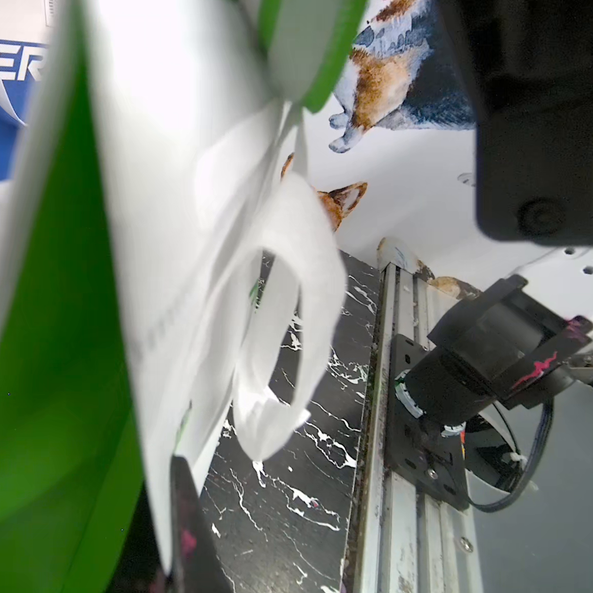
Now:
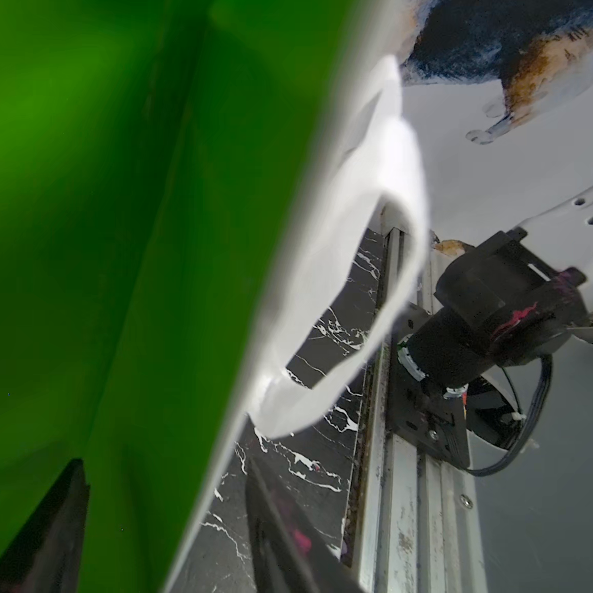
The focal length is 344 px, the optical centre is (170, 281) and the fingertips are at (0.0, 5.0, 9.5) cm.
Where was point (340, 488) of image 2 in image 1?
[338, 527]
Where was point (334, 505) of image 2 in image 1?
[333, 544]
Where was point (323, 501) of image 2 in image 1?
[322, 540]
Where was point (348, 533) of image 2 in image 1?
[347, 575]
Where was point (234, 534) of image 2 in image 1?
[232, 573]
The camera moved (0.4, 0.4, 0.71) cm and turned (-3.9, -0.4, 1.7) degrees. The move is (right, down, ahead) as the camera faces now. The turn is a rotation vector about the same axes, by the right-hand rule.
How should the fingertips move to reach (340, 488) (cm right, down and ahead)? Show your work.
Match in image 1: (338, 527)
Lens distortion: small
With the camera's turn undone = (338, 527) rotated by (3.9, 0.4, -1.7) degrees = (340, 489)
Parallax in y = 489 - 488 = 1 px, too small to triangulate
Depth by eye ≈ 27.5 cm
Right of the camera ≈ 13.7 cm
Down from the camera ≈ 15.6 cm
Offset = (right, down, depth) - fingertips = (13.7, 15.6, 27.5) - (0.0, 5.0, 9.5) = (13.7, 10.6, 18.0) cm
Would closing now pinch that exact spot? no
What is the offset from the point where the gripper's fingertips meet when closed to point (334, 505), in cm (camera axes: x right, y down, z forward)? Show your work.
Match in image 1: (333, 544)
Lens distortion: small
With the camera's turn undone = (333, 544) rotated by (3.9, 0.4, -1.7) degrees = (335, 505)
Parallax in x = 335 - 334 = 1 px, too small to triangulate
Depth by eye ≈ 26.5 cm
Right of the camera ≈ 12.8 cm
Down from the camera ≈ 16.2 cm
Offset = (right, down, depth) - fingertips = (12.8, 16.2, 26.5) - (0.0, 5.0, 9.5) = (12.8, 11.2, 17.0) cm
Would closing now pinch that exact spot? no
